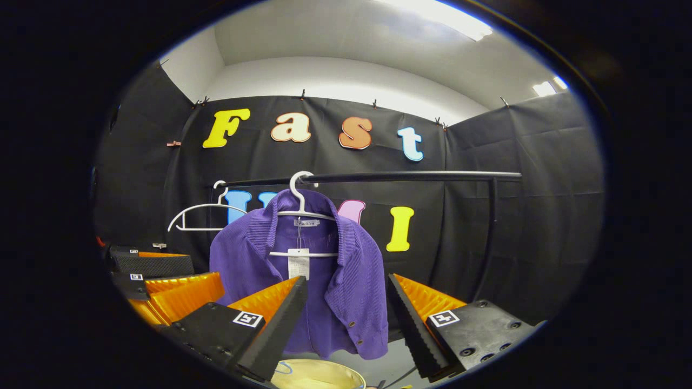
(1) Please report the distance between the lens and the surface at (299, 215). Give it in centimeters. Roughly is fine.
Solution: 33 cm.
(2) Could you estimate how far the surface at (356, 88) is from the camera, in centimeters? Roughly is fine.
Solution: 135 cm.
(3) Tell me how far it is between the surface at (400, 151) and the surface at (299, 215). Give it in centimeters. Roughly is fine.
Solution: 88 cm.
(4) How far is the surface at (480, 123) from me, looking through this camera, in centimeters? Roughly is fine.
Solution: 90 cm.
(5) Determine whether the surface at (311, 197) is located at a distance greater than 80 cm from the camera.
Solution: Nope.
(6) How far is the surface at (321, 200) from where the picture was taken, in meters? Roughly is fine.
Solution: 0.34 m.
